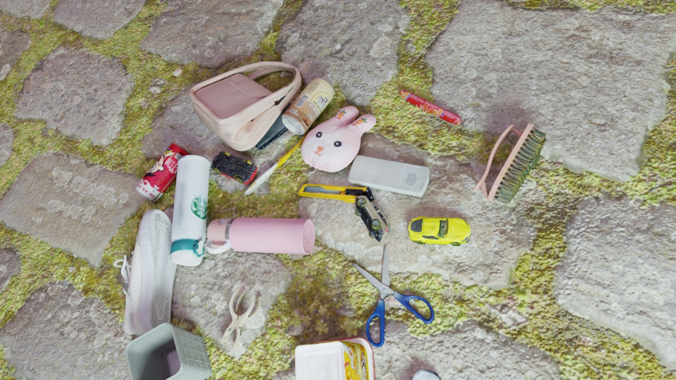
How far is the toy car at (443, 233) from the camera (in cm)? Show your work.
Edge pixels: (408, 230), (470, 232)
Physical span across the line of sight ≈ 10.7 cm
Span in pixels = √((470 − 408)² + (232 − 230)²) = 62 px
Focal length ≈ 480 px
Distance from the camera = focal length × physical span ÷ span in pixels = 480 × 10.7 ÷ 62 = 82.8 cm
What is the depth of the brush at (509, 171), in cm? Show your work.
Edge pixels: (533, 124), (488, 200)
Physical span across the line of sight ≈ 14.9 cm
Span in pixels = √((533 − 488)² + (200 − 124)²) = 88 px
Distance from the camera = focal length × physical span ÷ span in pixels = 480 × 14.9 ÷ 88 = 81.3 cm
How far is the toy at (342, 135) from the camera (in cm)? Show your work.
Edge pixels: (355, 106), (317, 169)
Physical span across the line of sight ≈ 14.4 cm
Span in pixels = √((355 − 317)² + (169 − 106)²) = 74 px
Distance from the camera = focal length × physical span ÷ span in pixels = 480 × 14.4 ÷ 74 = 93.4 cm
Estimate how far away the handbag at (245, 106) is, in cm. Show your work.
Edge pixels: (294, 66), (225, 143)
Physical span across the line of sight ≈ 22.3 cm
Span in pixels = √((294 − 225)² + (143 − 66)²) = 103 px
Distance from the camera = focal length × physical span ÷ span in pixels = 480 × 22.3 ÷ 103 = 103.9 cm
